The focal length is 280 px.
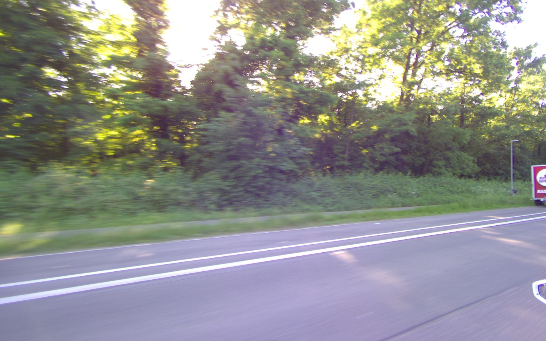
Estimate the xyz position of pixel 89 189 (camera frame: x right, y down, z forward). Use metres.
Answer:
(-7.23, 0.65, 10.89)

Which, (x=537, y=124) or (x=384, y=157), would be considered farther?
(x=537, y=124)

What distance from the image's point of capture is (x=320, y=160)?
23.0 meters

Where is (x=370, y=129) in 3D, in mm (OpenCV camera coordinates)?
(6907, -3010, 20274)

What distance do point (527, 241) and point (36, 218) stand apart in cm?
1401

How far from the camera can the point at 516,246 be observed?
6050 mm

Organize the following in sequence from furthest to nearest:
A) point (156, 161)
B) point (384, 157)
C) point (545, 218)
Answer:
point (384, 157)
point (156, 161)
point (545, 218)

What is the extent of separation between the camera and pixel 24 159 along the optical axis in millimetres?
12673

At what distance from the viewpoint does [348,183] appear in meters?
17.5

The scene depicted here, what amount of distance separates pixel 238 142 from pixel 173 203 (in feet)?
12.4

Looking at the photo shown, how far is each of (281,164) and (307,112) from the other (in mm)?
5710

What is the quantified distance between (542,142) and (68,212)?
2088 inches

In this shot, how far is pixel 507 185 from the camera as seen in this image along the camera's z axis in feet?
88.8

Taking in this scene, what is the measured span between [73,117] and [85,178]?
5828 mm

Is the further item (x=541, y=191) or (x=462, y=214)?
(x=541, y=191)

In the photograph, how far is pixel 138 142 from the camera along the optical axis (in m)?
29.9

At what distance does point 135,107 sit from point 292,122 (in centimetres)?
837

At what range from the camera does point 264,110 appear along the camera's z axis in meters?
12.6

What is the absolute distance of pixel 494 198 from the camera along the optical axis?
18.1 meters

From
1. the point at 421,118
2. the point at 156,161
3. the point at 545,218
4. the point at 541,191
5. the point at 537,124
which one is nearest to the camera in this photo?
the point at 545,218

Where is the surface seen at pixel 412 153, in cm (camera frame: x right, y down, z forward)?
(1520, -206, 3098)

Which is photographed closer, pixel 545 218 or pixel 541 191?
pixel 545 218

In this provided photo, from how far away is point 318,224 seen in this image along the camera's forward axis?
361 inches
